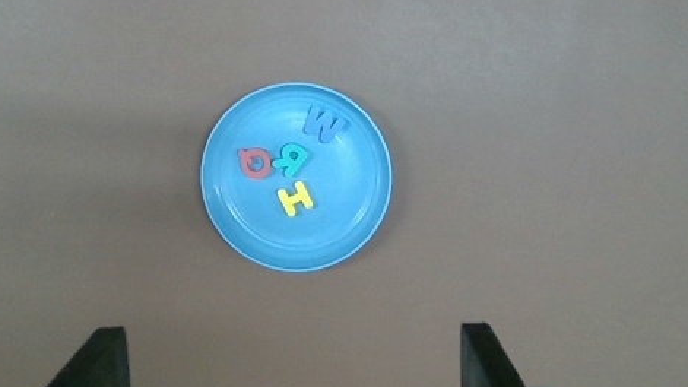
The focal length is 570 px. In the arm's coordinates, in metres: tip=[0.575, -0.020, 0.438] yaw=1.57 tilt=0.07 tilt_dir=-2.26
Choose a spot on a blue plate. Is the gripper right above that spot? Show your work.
Blue plate: at (295, 167)
Where the gripper would land: (340, 152)
Error right in the picture ≈ -0.048 m
Error up in the picture ≈ -0.016 m
Picture right, in the arm's axes = (cos(yaw), sin(yaw)) = (cos(1.57), sin(1.57)) = (0.001, 1.000)
Picture up, in the arm's axes = (-sin(yaw), cos(yaw)) = (-1.000, 0.001)
Move = error right × picture right + error up × picture up = -0.048 × (0.001, 1.000) + (-0.016) × (-1.000, 0.001) = (0.016, -0.048) m
Target = tip + move = (0.575, -0.020) + (0.016, -0.048) = (0.591, -0.068) m
Distance to move = √(0.016² + (-0.048)²) = 0.051 m
Lined up (within 0.02 m)? 0.051 ≥ 0.02, so no
